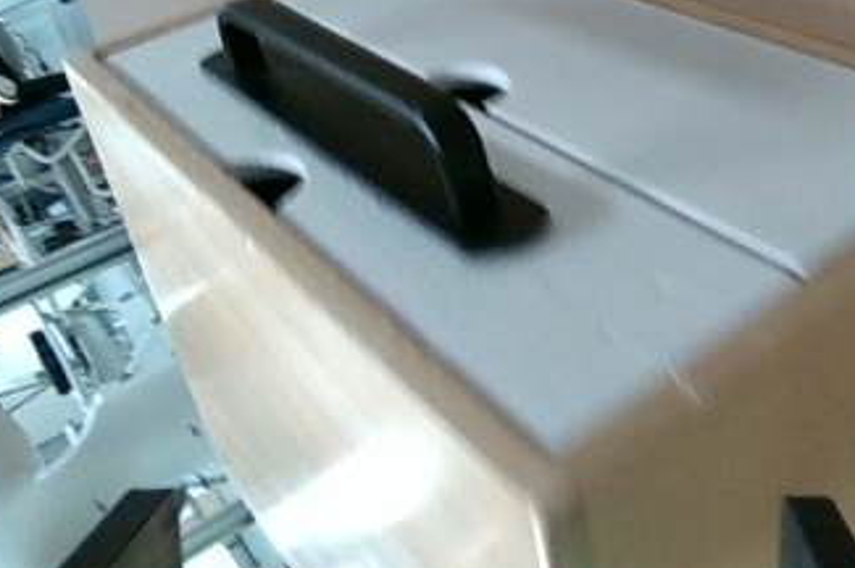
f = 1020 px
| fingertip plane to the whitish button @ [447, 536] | Not in this picture |
